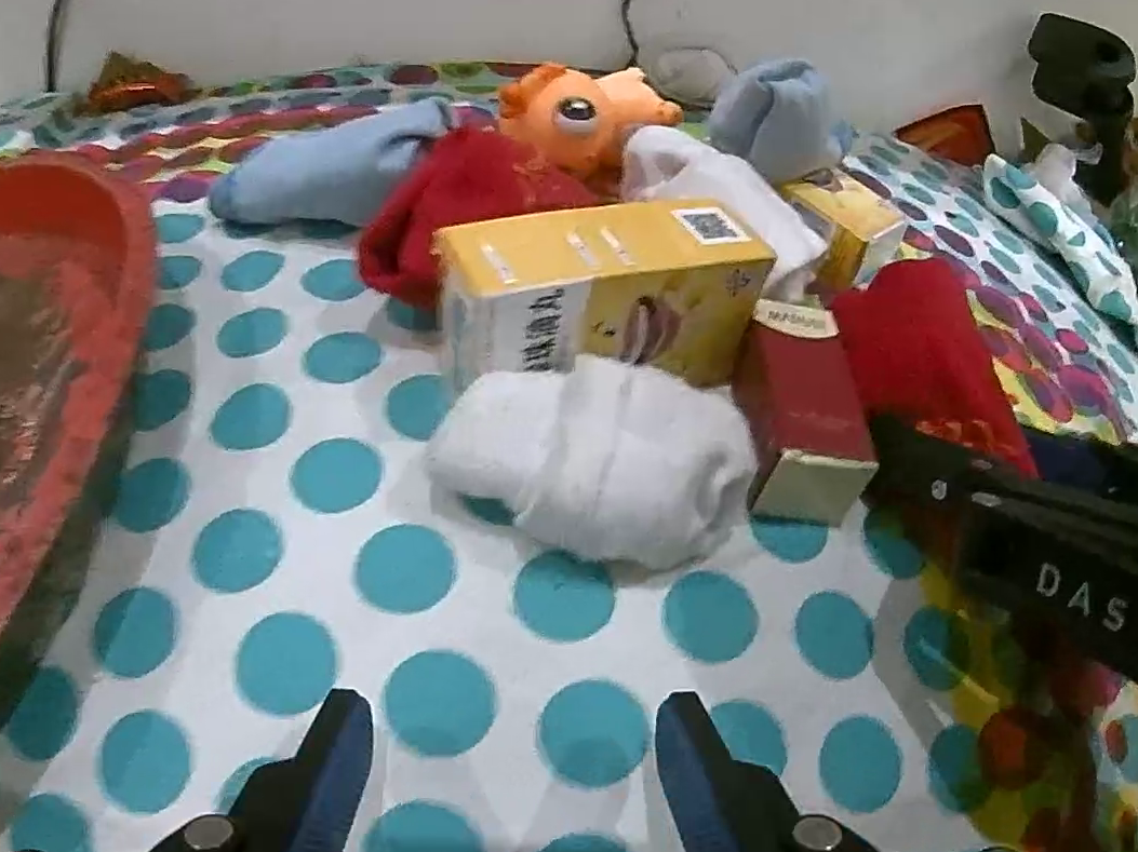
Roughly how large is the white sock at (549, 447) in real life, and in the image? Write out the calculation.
Real span ≈ 7.4 cm
Edge pixels: (442, 420), (748, 497)
Span in pixels = √((748 − 442)² + (497 − 420)²) = 316 px
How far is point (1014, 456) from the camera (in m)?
0.143
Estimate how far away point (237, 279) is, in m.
0.214
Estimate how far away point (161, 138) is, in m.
0.280
